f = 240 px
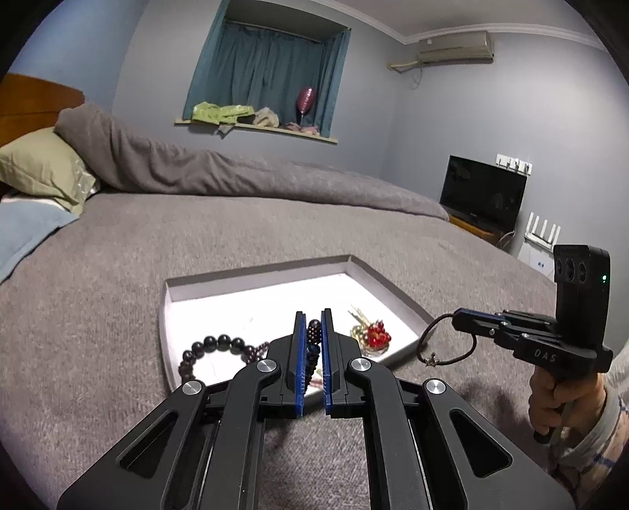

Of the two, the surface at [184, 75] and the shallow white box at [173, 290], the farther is the surface at [184, 75].
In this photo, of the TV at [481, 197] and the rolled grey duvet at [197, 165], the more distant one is the TV.
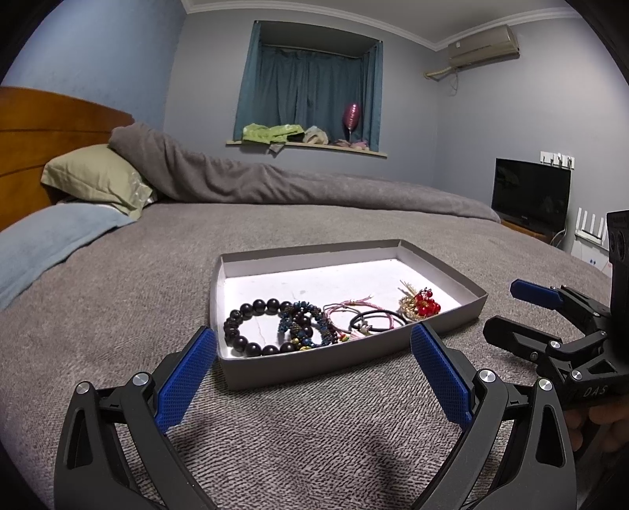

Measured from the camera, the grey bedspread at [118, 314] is 0.7 feet away.
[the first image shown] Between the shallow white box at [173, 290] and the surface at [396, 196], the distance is 3.4 feet.
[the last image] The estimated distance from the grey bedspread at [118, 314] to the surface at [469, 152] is 8.9 feet.
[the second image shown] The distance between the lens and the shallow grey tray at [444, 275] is 1.0 feet.
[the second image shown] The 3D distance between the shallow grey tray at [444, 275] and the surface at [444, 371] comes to 0.9 feet.
